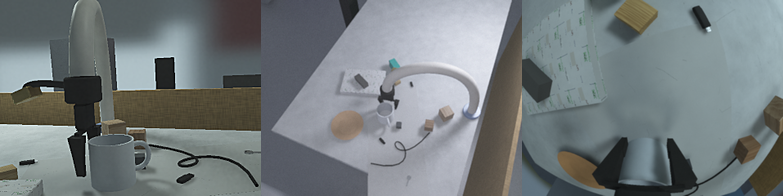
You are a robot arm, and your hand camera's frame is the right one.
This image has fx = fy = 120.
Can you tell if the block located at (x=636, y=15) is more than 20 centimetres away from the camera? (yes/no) No
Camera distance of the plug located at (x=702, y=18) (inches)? Somewhere near 4.7 inches.
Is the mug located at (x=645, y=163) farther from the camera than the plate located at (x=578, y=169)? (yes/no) No
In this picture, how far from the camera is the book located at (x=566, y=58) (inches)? 4.9 inches from the camera.
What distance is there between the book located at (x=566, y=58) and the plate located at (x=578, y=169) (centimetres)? ~29.4 centimetres
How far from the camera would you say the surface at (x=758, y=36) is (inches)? 5.0 inches, roughly.
